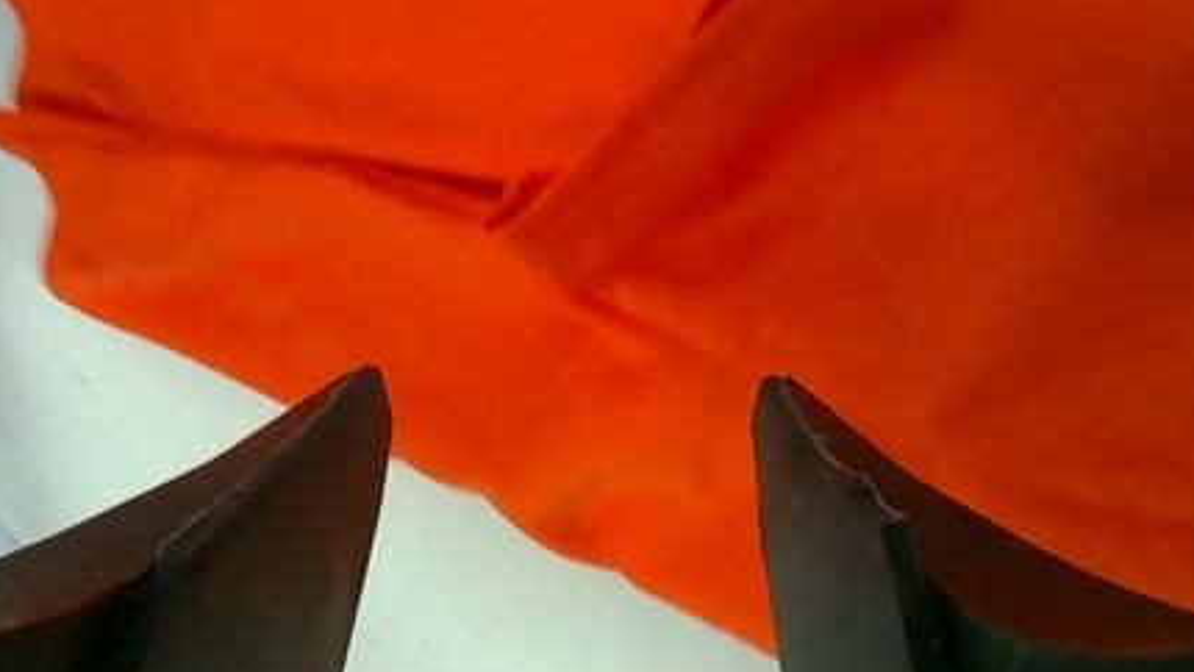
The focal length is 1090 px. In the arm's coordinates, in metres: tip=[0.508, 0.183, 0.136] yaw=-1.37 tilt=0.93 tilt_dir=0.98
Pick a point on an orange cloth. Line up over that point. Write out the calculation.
Orange cloth: at (998, 59)
Spot straight below the gripper: (929, 260)
Gap right in the image ≈ 0.010 m
Gap up in the image ≈ 0.041 m
Image right, in the arm's axes = (cos(yaw), sin(yaw)) = (cos(-1.37), sin(-1.37)) = (0.199, -0.980)
Image up, in the arm's axes = (-sin(yaw), cos(yaw)) = (0.980, 0.199)
Move = gap right × image right + gap up × image up = 0.010 × (0.199, -0.980) + 0.041 × (0.980, 0.199) = (0.042, -0.002) m
Target = tip + move = (0.508, 0.183) + (0.042, -0.002) = (0.550, 0.181) m
Distance to move = √(0.042² + (-0.002)²) = 0.042 m
Lined up to begin with (within 0.02 m)? 0.042 ≥ 0.02, so no
